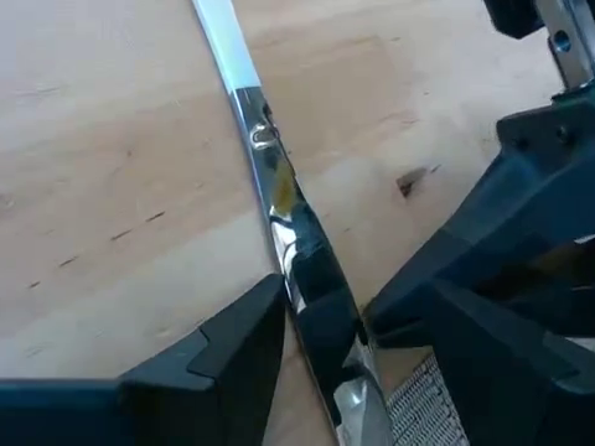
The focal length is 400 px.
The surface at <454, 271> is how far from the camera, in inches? 3.8in.
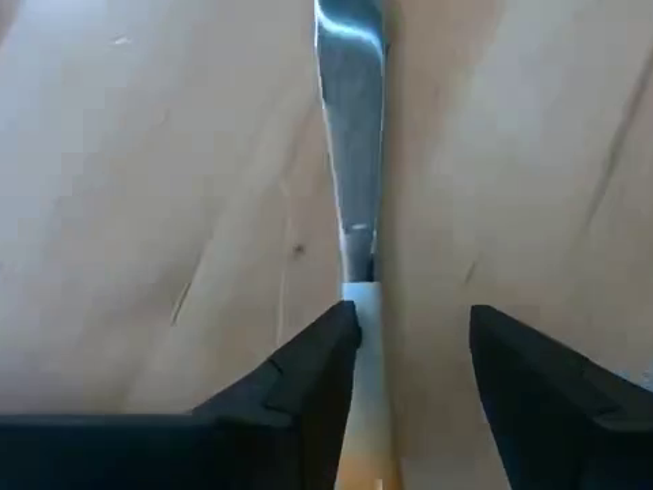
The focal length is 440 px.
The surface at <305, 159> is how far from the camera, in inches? 4.6in.
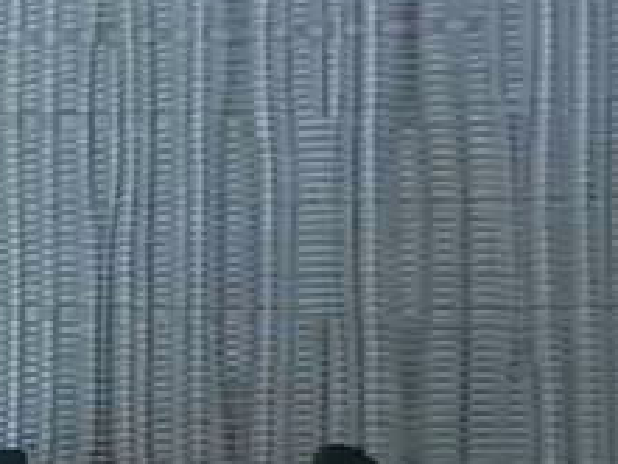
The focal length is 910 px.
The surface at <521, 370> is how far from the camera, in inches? 4.6in.
